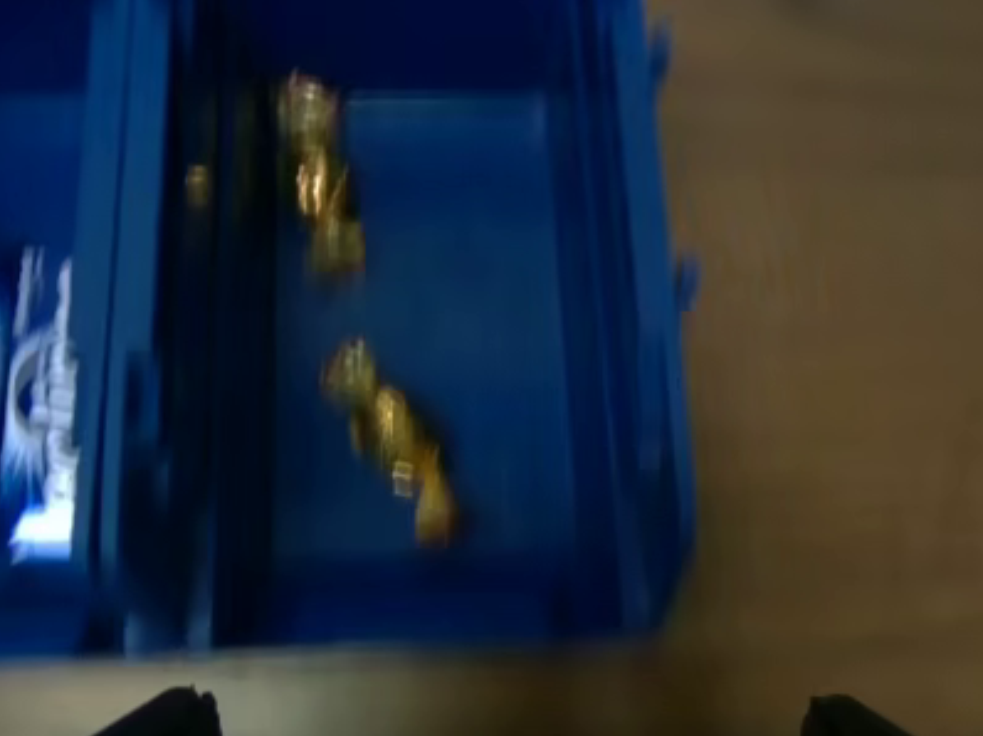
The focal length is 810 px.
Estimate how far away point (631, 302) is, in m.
0.153
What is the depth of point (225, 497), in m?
0.175
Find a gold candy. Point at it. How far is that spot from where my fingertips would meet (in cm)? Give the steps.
Where the fingertips would meet: pixel (521, 696), depth ≈ 9.9 cm
Gold candy: pixel (389, 435), depth ≈ 21.3 cm
Forward = object depth − fingertip depth = 21.3 − 9.9 = 11.4 cm
Right of the fingertips ≈ -3.4 cm
Down from the fingertips ≈ -3.4 cm
Total distance = √(forward² + right² + down²) = √(11.4² + (-3.4)² + (-3.4)²) = 12.4 cm
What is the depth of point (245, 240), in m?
0.197
